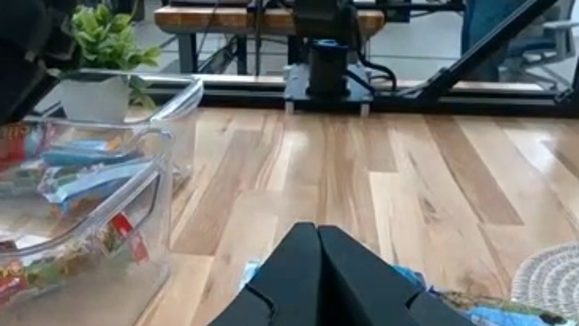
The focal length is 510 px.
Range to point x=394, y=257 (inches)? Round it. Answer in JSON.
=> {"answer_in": 16}
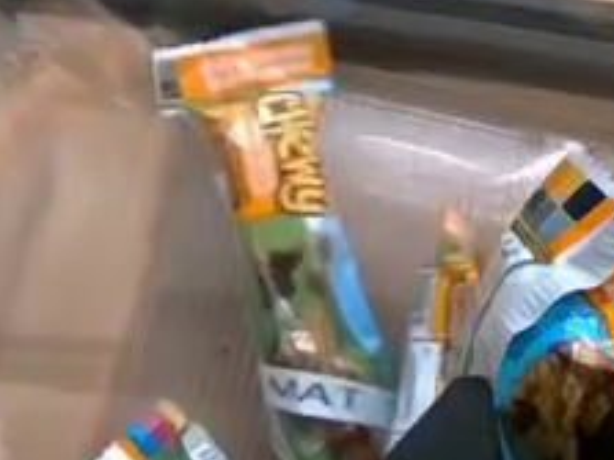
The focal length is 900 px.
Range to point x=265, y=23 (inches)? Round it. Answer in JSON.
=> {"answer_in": 10}
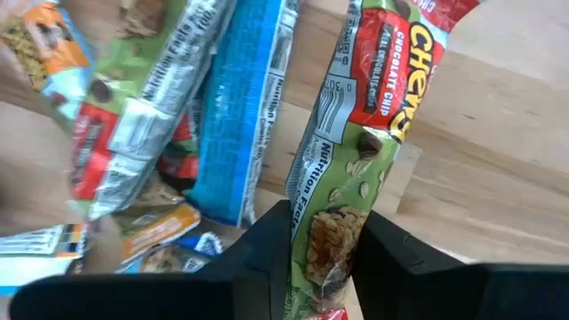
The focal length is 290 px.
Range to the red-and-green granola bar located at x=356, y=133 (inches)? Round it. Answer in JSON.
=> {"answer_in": 3}
